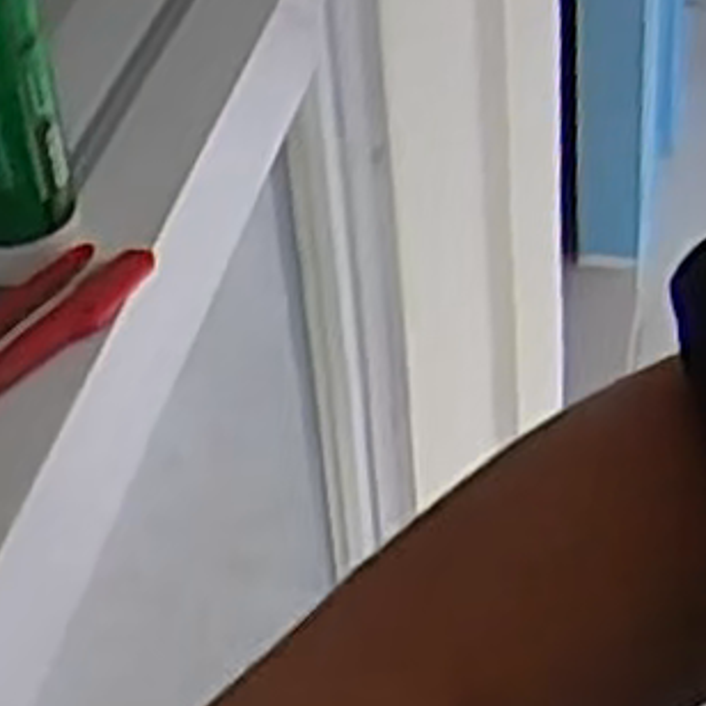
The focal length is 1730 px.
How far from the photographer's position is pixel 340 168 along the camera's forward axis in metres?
1.014

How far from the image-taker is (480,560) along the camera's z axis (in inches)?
17.79

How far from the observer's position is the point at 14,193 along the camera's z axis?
0.631 meters

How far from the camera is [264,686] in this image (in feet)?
1.389

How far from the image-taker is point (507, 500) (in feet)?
1.519

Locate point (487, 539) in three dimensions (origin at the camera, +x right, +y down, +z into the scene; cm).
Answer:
(3.4, 4.8, 45.5)

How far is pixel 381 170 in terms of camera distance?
40.53 inches

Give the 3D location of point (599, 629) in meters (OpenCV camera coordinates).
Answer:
(0.062, 0.069, 0.449)

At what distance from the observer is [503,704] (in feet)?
1.429

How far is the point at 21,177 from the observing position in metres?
0.628

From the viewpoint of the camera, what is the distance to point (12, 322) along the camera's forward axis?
62.6 cm

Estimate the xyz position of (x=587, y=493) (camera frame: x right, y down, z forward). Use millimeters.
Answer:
(61, 36, 463)
